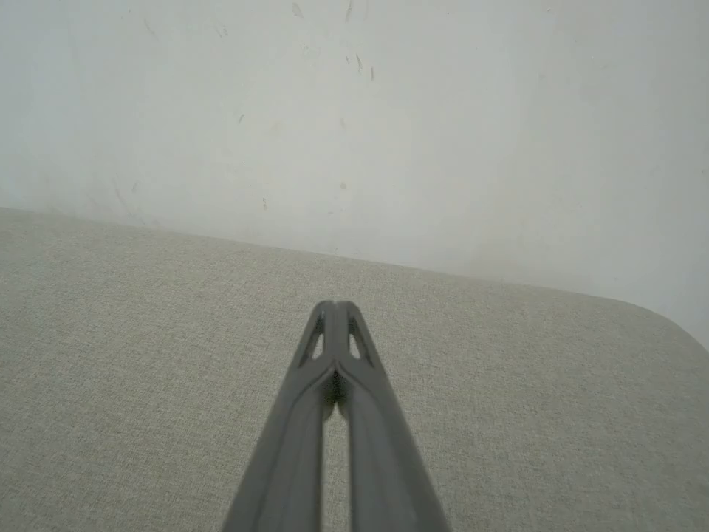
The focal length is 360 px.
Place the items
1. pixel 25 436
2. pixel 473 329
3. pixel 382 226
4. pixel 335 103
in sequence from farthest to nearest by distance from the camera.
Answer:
pixel 382 226, pixel 335 103, pixel 473 329, pixel 25 436

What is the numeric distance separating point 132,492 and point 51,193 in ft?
2.162

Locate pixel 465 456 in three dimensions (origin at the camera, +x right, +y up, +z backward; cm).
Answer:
(7.1, -12.2, -23.7)

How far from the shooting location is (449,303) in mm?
388

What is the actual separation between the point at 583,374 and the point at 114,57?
670 millimetres

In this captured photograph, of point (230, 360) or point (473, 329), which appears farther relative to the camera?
point (473, 329)

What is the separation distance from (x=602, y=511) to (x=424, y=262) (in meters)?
0.407

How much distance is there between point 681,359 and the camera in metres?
0.368

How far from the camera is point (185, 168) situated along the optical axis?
56.1 centimetres

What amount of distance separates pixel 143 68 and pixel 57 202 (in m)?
0.335

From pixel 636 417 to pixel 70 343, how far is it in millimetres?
445

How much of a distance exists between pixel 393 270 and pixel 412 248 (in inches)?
6.13

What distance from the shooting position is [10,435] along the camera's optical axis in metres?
0.207

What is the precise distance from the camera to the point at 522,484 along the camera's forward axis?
0.226 metres

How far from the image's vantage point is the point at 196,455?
8.39 inches

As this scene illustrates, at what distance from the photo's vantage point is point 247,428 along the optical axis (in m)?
0.230

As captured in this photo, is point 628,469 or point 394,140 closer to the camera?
point 628,469

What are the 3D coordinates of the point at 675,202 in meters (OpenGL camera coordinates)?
(0.424, 0.084, -0.486)

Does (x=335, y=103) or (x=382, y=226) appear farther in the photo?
(x=382, y=226)

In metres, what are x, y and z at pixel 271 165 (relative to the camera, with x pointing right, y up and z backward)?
(-0.124, 0.149, -0.539)

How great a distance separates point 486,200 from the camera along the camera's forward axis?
0.523 m

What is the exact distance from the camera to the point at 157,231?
0.463 m

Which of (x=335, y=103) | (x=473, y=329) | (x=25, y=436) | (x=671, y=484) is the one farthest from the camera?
(x=335, y=103)
